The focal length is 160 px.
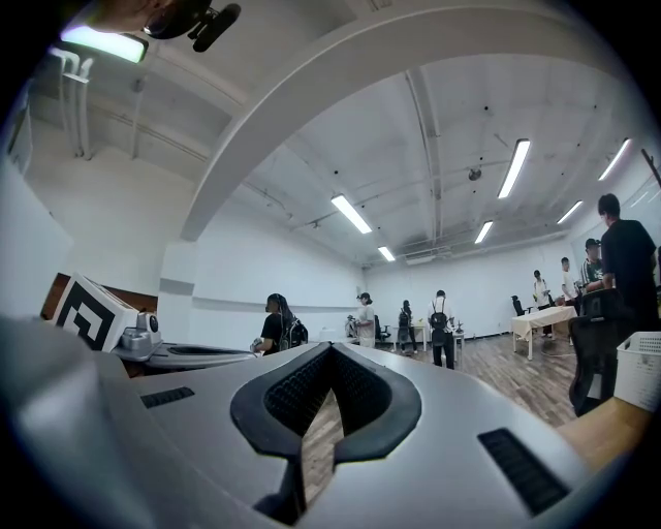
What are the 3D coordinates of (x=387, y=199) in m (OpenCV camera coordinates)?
(1.089, -1.321, 2.850)

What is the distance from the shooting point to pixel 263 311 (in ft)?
7.735

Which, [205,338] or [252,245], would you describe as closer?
[205,338]

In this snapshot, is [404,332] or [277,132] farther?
[404,332]

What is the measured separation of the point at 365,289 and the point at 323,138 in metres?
4.852

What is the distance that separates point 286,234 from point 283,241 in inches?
7.43

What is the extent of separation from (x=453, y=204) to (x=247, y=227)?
14.050 ft

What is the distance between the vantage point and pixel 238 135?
0.545m

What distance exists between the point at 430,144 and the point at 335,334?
3.526m

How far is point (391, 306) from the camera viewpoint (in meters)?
5.010

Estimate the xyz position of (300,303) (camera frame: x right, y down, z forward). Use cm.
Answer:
(-64.9, 72.8, 301.4)

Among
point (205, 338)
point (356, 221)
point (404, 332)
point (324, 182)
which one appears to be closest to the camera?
point (205, 338)

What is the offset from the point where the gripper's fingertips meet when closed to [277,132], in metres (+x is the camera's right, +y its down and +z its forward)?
(-0.250, -0.676, 0.463)

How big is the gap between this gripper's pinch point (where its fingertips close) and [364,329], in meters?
2.885

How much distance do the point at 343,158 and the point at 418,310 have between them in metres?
4.703

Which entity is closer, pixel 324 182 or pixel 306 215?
pixel 324 182

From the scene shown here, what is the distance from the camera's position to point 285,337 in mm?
1402

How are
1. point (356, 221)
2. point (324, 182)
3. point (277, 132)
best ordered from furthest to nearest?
point (356, 221)
point (324, 182)
point (277, 132)

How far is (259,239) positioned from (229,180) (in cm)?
177.5

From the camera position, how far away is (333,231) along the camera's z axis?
373.7cm

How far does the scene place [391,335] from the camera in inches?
187.73

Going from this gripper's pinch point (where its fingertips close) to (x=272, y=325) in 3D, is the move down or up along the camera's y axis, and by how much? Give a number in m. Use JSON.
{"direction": "down", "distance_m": 0.534}

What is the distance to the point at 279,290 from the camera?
265.4 cm

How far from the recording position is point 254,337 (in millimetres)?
2137

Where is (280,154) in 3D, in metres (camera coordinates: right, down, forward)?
(-0.686, -1.473, 1.730)

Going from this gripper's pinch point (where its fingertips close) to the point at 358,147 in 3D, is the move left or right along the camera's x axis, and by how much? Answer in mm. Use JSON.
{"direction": "right", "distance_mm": 369}

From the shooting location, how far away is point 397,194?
270.9 cm
